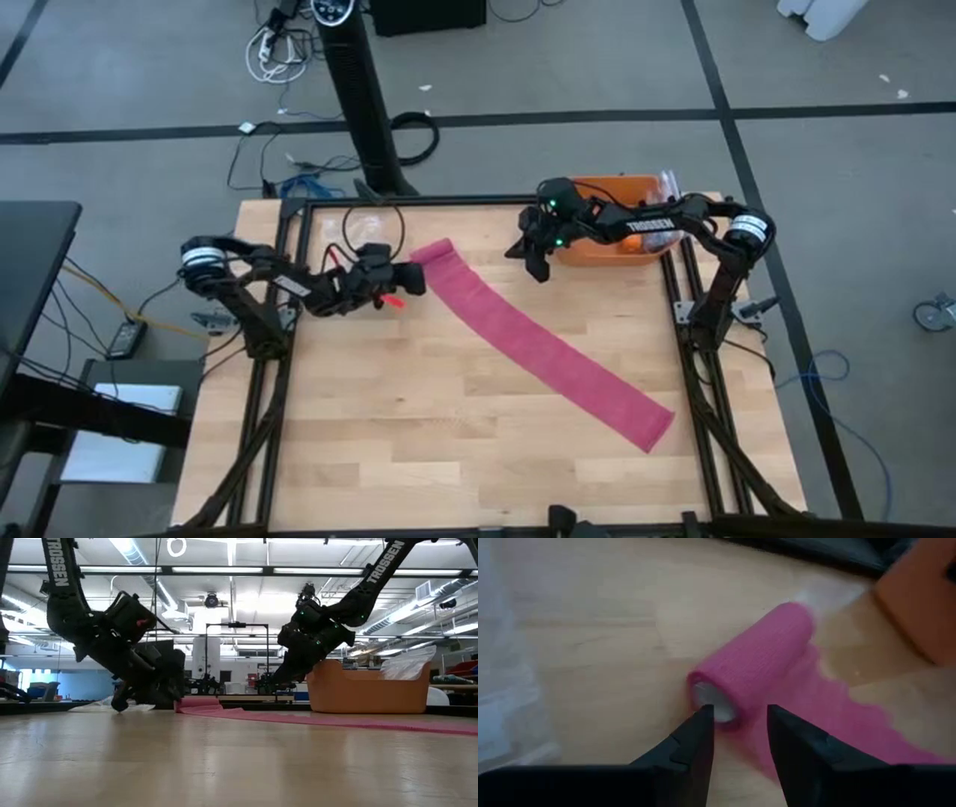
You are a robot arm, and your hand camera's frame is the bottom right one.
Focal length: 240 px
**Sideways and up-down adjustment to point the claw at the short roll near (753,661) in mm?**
Right by 9 millimeters, then up by 18 millimeters

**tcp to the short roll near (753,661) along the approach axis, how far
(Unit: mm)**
28 millimeters

